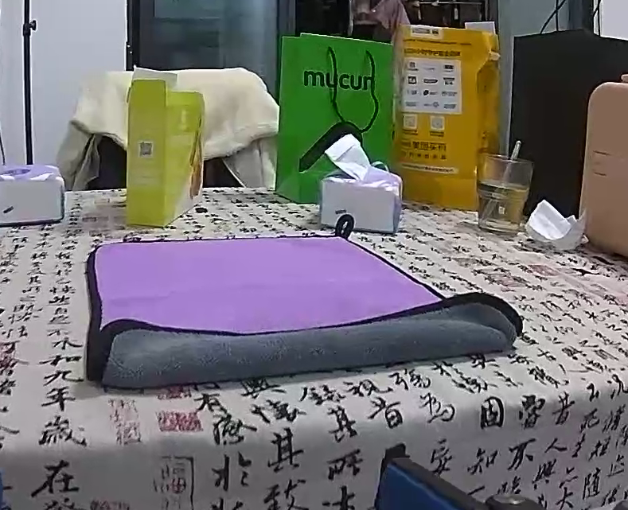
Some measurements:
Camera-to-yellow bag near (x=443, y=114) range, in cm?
97.5

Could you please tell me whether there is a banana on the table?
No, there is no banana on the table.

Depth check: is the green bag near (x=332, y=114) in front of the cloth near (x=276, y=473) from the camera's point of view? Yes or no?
no

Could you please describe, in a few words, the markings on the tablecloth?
Black Chinese calligraphy with red seal marks

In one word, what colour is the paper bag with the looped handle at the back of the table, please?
Green

